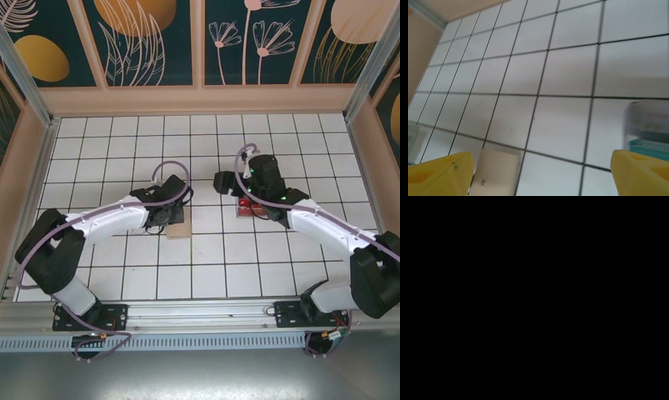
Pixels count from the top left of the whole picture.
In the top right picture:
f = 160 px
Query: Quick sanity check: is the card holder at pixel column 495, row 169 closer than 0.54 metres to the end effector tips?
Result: Yes.
